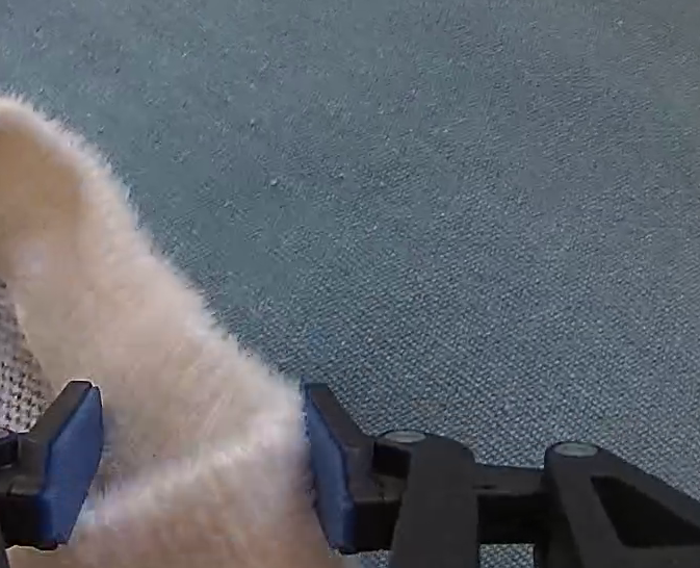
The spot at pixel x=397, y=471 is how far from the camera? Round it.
around 10 centimetres

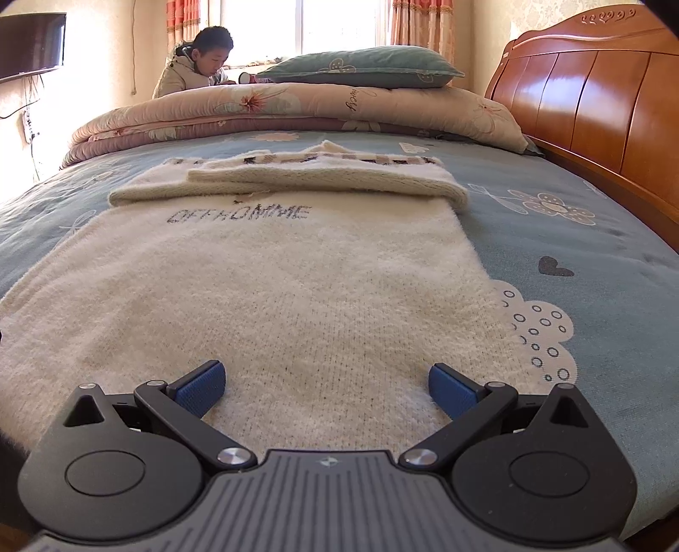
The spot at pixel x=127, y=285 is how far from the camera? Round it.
around 20 centimetres

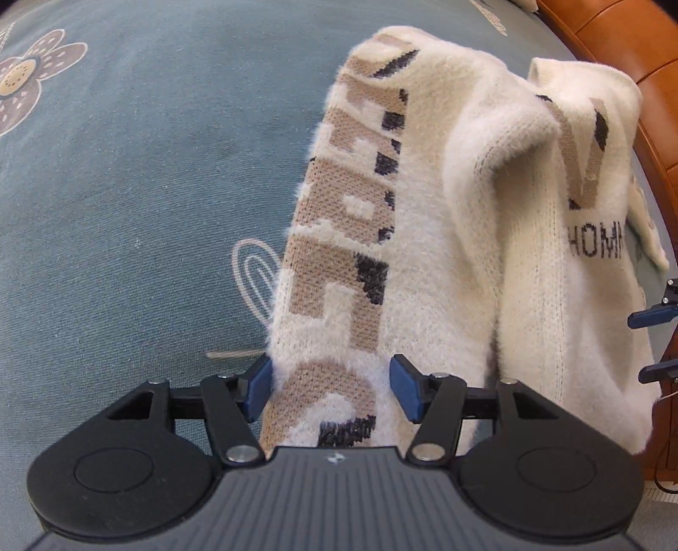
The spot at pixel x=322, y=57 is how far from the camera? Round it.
around 22 centimetres

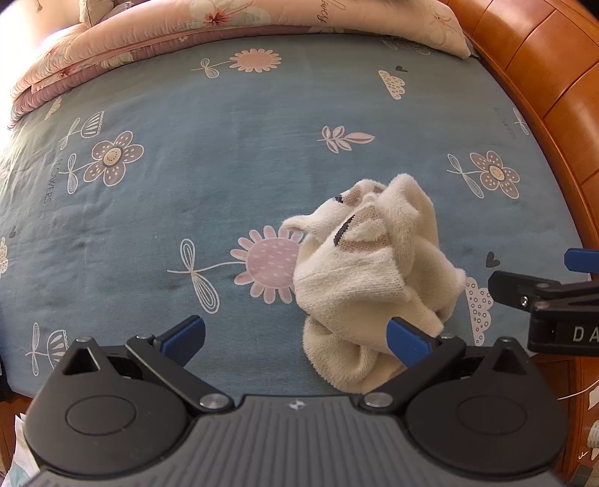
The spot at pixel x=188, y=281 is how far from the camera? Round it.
around 46 centimetres

